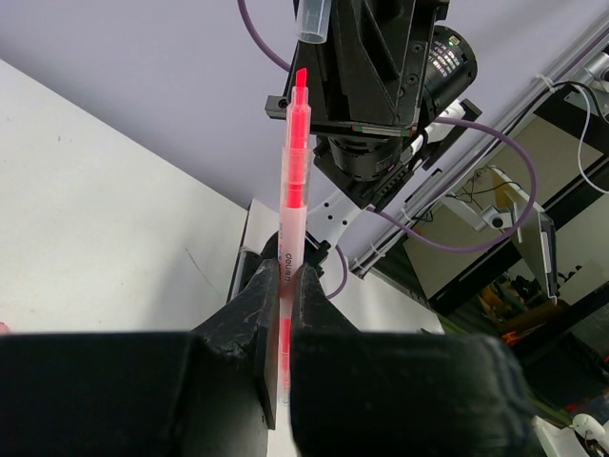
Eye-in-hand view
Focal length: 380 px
Prompt: What is the distance between the camera and the cap at column 312, row 19 in centimetres? A rough figure will do. Reply in plain English.
Response: 12 cm.

Prompt: Give me the range from the camera to the pink pen at column 295, row 162. Measure in centimetres. A rough figure will do. Reply in plain English.
Response: Maybe 13 cm.

Prompt: Can you see whether point column 607, row 201 or point column 108, row 370 is farther from the camera? Reply in plain English.
Response: Probably point column 607, row 201.

Prompt: What's the distance from my viewpoint to point column 569, row 117 in centimetres? A rough figure will do. Reply in plain English.
Response: Point column 569, row 117 sits about 72 cm away.

Prompt: Depth of point column 359, row 106 from the viewer in centimetres? A rough figure will do. Reply in plain English.
Response: Roughly 17 cm.

Prompt: the depth at point column 391, row 70 in centimetres? A rough figure will do. Reply in plain English.
Response: Roughly 17 cm from the viewpoint.

